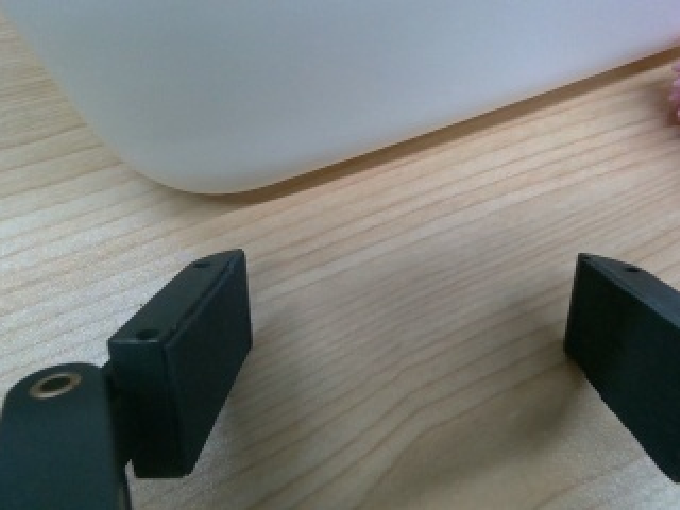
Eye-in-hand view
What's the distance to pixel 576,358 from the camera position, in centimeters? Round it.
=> about 10 centimeters
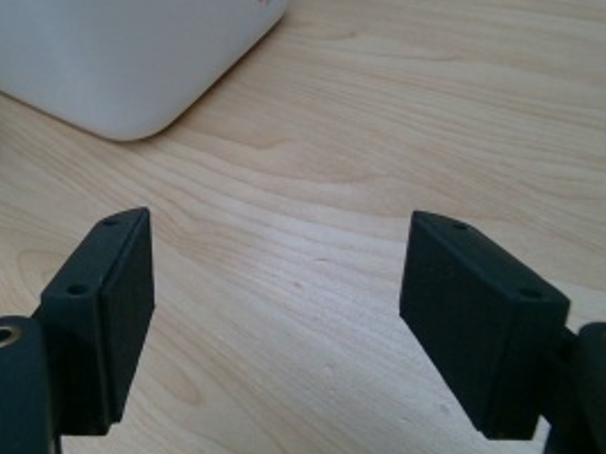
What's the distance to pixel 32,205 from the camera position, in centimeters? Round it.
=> about 25 centimeters
